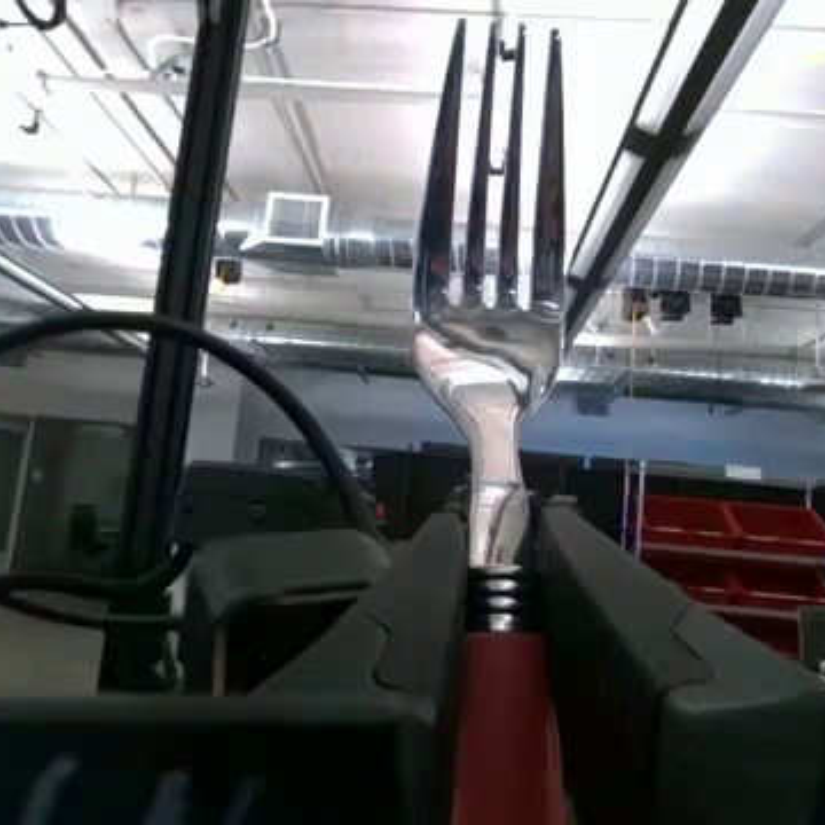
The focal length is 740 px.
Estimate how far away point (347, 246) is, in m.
3.773
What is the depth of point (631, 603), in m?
0.074
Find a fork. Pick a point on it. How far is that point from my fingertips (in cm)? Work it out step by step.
Where the fingertips would meet: pixel (486, 540), depth ≈ 10.9 cm
Fork: pixel (486, 340), depth ≈ 12.3 cm
Ahead = object depth − fingertip depth = 12.3 − 10.9 = 1.4 cm
Right of the fingertips ≈ 0.1 cm
Down from the fingertips ≈ -3.1 cm
Straight-line distance = √(ahead² + right² + down²) = √(1.4² + 0.1² + (-3.1)²) = 3.4 cm
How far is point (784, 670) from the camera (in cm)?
6.2
